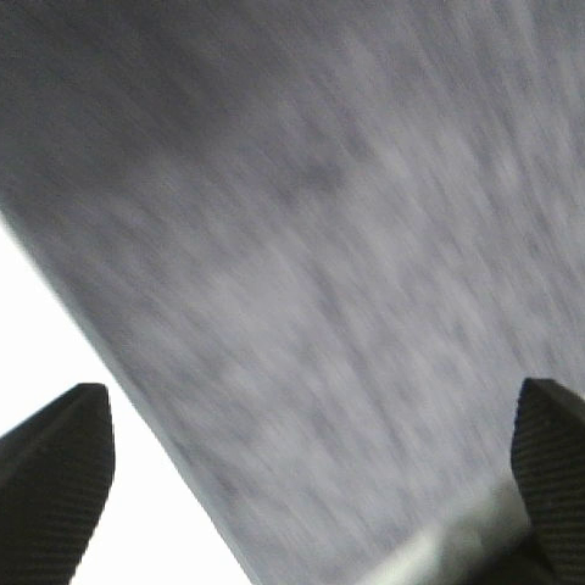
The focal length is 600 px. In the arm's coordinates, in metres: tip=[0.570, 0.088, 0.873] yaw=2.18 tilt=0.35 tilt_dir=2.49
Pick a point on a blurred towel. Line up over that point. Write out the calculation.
Blurred towel: pixel (354, 282)
Going straight down, the gripper lands at: (193, 256)
Offset right in the picture ≈ 0.075 m
Offset up in the picture ≈ -0.017 m
Picture right, in the arm's axes = (cos(yaw), sin(yaw)) = (cos(2.18), sin(2.18)) = (-0.572, 0.820)
Picture up, in the arm's axes = (-sin(yaw), cos(yaw)) = (-0.820, -0.572)
Move = offset right × picture right + offset up × picture up = 0.075 × (-0.572, 0.820) + (-0.017) × (-0.820, -0.572) = (-0.029, 0.071) m
Target = tip + move = (0.570, 0.088) + (-0.029, 0.071) = (0.541, 0.159) m
Length of the move = √((-0.029)² + 0.071²) = 0.077 m
Lined up already (within 0.02 m)? 0.077 ≥ 0.02, so no
